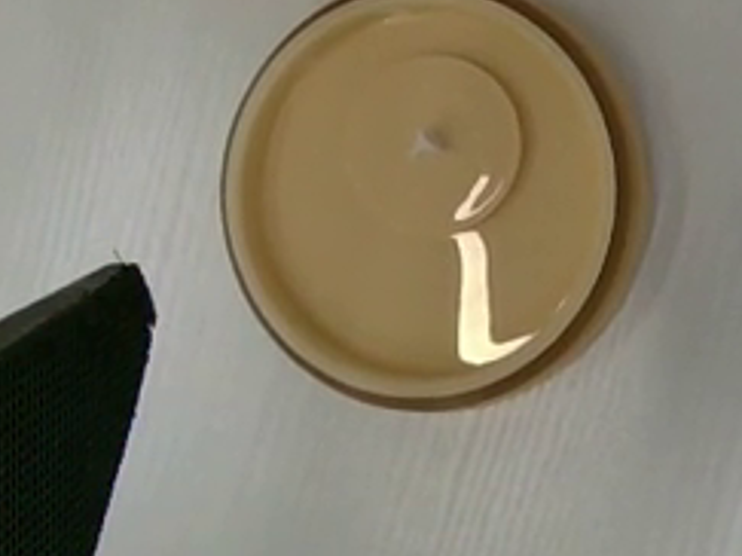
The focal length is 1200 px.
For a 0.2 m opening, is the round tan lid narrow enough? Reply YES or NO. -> YES.
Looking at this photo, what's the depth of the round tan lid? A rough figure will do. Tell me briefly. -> The camera is 0.31 m from the round tan lid.
